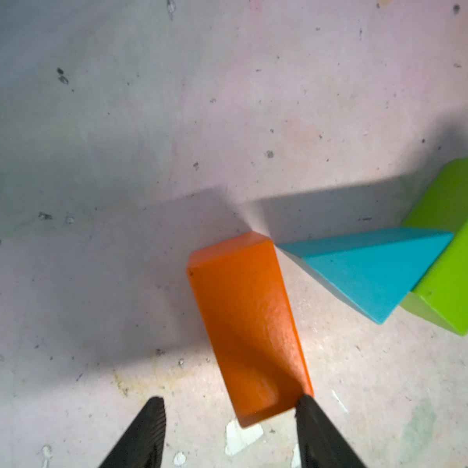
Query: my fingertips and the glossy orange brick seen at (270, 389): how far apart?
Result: 1.5 cm away.
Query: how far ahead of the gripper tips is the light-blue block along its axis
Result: Around 1.5 cm to go.
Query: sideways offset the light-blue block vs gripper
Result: It comes to 4.7 cm right.
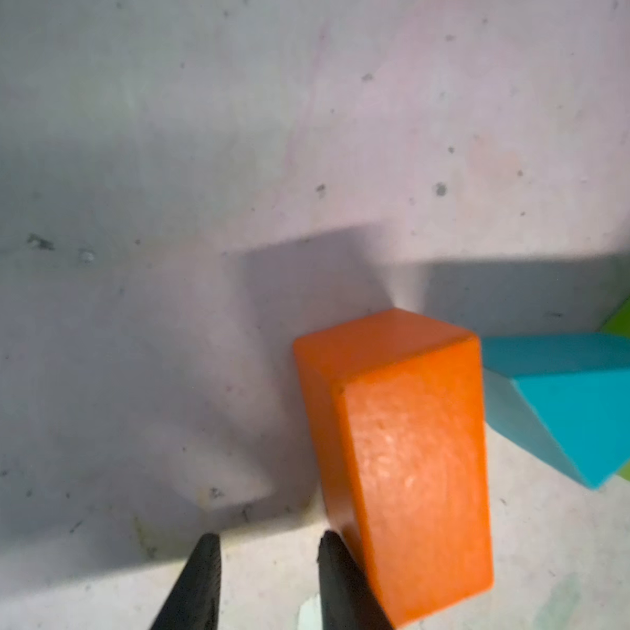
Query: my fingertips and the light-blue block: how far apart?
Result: 7.9 cm away.
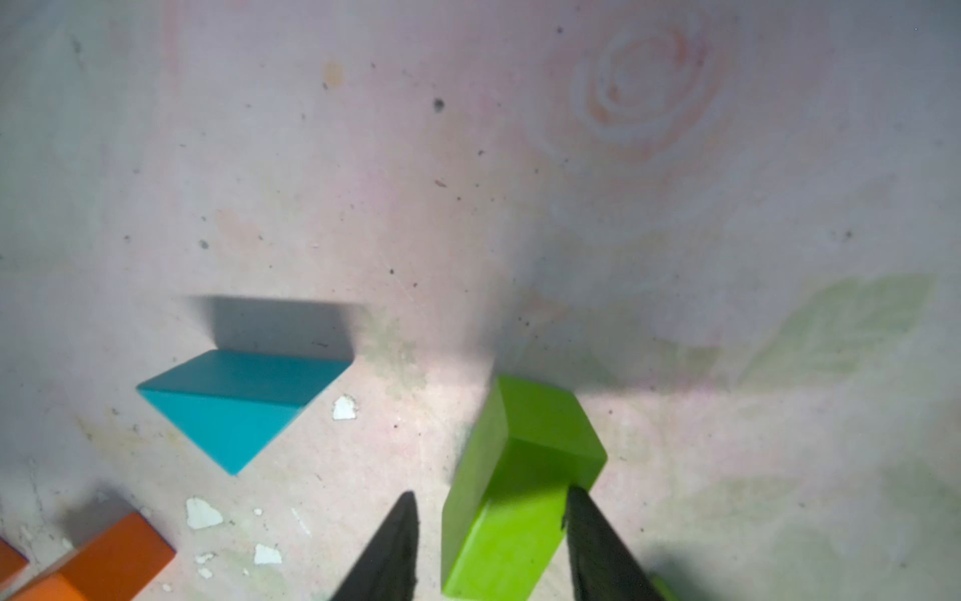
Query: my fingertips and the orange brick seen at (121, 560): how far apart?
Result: 18.7 cm away.
